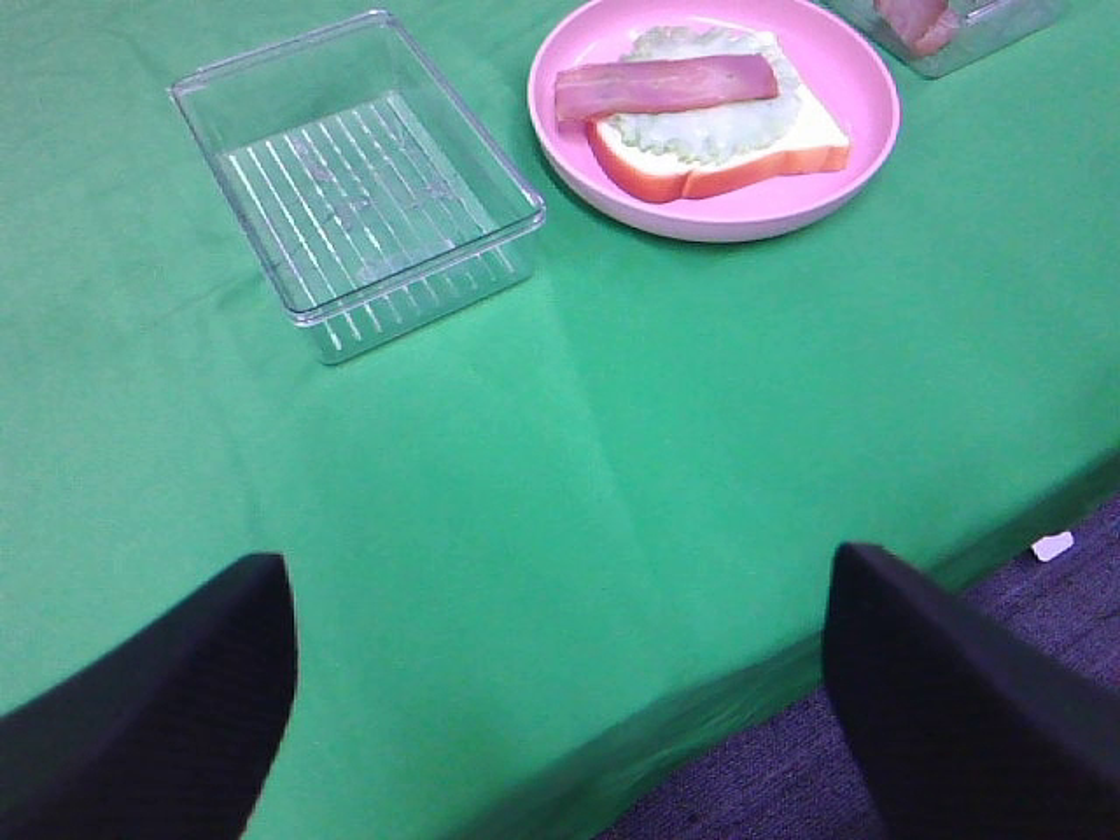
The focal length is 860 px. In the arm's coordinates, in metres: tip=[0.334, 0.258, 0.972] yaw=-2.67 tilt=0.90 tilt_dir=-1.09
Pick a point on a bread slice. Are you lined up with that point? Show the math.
Bread slice: at (814, 144)
Where the gripper would land, going straight down: (540, 793)
Offset right in the image ~ 0.148 m
Offset up in the image ~ 0.329 m
Image right, in the arm's axes = (cos(yaw), sin(yaw)) = (cos(-2.67), sin(-2.67)) = (-0.891, -0.454)
Image up, in the arm's axes = (-sin(yaw), cos(yaw)) = (0.454, -0.891)
Move = offset right * image right + offset up * image up = 0.148 * (-0.891, -0.454) + 0.329 * (0.454, -0.891) = (0.017, -0.360) m
New position = tip + move = (0.334, 0.258) + (0.017, -0.360) = (0.351, -0.102) m
Distance to move = sqrt(0.017**2 + (-0.360)**2) = 0.360 m
Lined up (within 0.02 m)? 0.360 >= 0.02, so no
